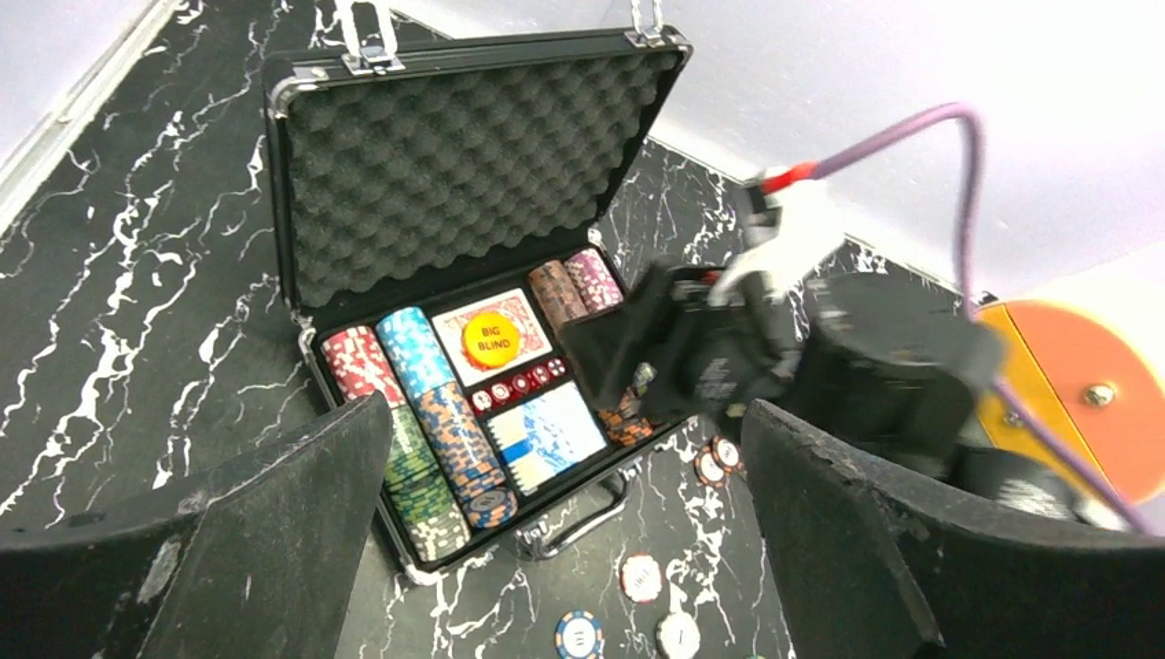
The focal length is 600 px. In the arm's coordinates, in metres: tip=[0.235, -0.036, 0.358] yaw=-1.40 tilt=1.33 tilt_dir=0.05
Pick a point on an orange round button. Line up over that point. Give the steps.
Orange round button: pixel (491, 337)
Going straight down, the gripper lands at: (364, 536)
Offset right in the image ≈ 0.075 m
Offset up in the image ≈ 0.161 m
Image right, in the arm's axes = (cos(yaw), sin(yaw)) = (cos(-1.40), sin(-1.40)) = (0.170, -0.985)
Image up, in the arm's axes = (-sin(yaw), cos(yaw)) = (0.985, 0.170)
Move = offset right * image right + offset up * image up = 0.075 * (0.170, -0.985) + 0.161 * (0.985, 0.170) = (0.171, -0.047) m
Target = tip + move = (0.235, -0.036) + (0.171, -0.047) = (0.406, -0.083) m
Distance to move = sqrt(0.171^2 + (-0.047)^2) = 0.177 m
Lined up before the move (within 0.02 m)? 0.177 >= 0.02, so no
